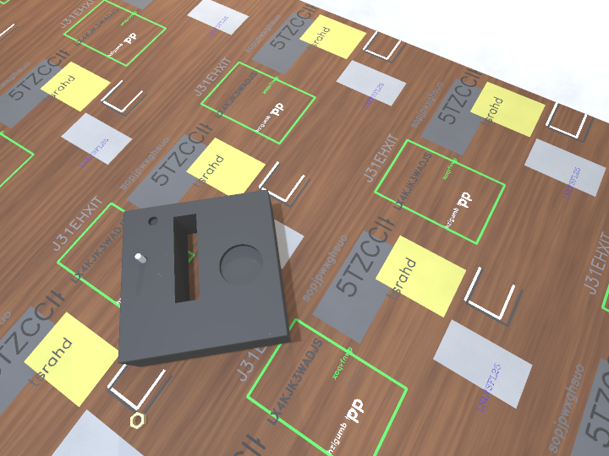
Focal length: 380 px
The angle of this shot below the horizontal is 66 deg.
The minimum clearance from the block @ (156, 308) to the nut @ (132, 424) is 3 cm.
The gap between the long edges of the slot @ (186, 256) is 2 cm.
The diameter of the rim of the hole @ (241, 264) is 3 cm.
